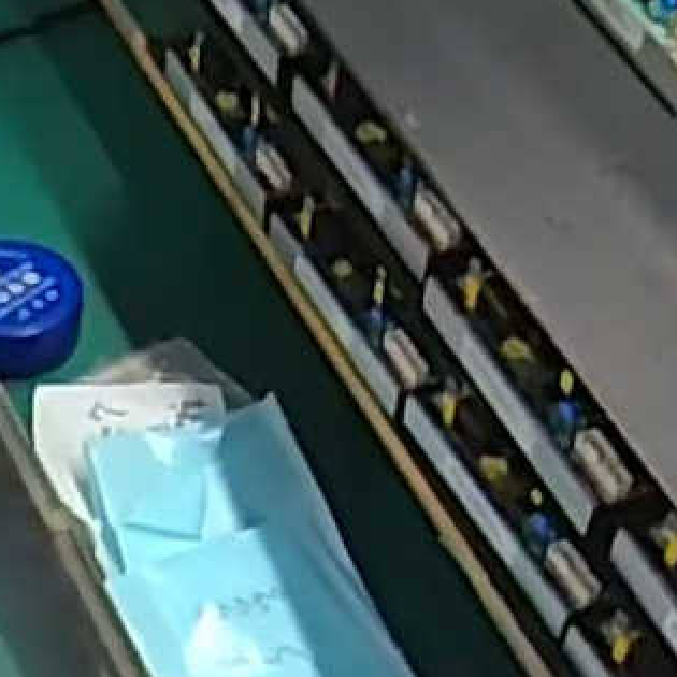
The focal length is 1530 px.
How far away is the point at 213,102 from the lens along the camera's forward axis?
0.696 metres

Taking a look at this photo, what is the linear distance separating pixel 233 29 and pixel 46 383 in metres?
0.168

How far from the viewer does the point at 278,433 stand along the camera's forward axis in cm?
65.5

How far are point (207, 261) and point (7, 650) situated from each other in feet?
0.798

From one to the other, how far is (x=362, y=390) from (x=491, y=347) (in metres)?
0.096

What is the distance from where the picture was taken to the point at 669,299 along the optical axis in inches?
18.84

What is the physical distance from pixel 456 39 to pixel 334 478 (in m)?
0.195

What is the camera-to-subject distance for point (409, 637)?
2.040ft

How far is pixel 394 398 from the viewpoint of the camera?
59.0 cm

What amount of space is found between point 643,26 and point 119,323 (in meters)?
0.289

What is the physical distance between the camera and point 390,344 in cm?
59.7

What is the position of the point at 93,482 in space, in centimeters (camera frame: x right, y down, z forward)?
(-10.0, 5.9, 62.1)

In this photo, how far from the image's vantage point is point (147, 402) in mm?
662

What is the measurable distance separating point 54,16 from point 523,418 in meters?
0.468

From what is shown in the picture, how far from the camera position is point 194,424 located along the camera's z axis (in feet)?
2.147

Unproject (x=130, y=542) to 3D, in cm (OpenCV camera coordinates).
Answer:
(-8.4, 8.2, 60.7)

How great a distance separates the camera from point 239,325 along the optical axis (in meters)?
0.720

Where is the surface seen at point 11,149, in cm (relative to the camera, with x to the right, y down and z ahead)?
(-16.9, -9.7, 80.4)
